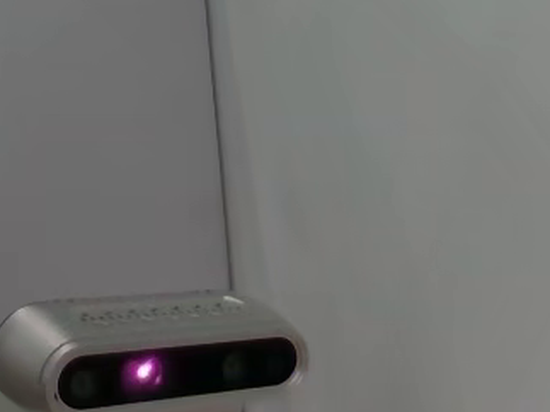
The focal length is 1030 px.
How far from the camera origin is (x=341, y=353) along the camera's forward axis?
0.960m

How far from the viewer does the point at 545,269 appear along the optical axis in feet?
2.288

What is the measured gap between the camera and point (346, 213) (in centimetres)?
92.9

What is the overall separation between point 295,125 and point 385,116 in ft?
0.532

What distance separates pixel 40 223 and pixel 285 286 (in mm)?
260

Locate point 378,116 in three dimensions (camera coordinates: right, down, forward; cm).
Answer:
(8.7, -7.5, 87.1)

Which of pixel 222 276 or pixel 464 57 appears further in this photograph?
pixel 222 276

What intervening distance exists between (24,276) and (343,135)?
0.366m

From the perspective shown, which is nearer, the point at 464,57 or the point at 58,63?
the point at 464,57

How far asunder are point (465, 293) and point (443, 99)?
148 millimetres

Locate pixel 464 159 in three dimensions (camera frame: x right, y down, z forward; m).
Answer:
(0.141, -0.035, 0.772)

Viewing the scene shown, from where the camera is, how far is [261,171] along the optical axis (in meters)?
1.089

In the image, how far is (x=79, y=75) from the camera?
108.9 cm

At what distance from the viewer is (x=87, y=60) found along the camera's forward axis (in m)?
1.094

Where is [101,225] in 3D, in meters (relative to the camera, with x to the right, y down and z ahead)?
(-0.183, 0.021, 1.089)

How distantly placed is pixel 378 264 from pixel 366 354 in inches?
3.48

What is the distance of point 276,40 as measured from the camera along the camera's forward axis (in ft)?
3.381

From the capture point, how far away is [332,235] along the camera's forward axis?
95.5 centimetres

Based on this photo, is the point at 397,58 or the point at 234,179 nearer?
the point at 397,58

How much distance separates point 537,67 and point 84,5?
56.2cm

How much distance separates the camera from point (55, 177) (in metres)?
1.071
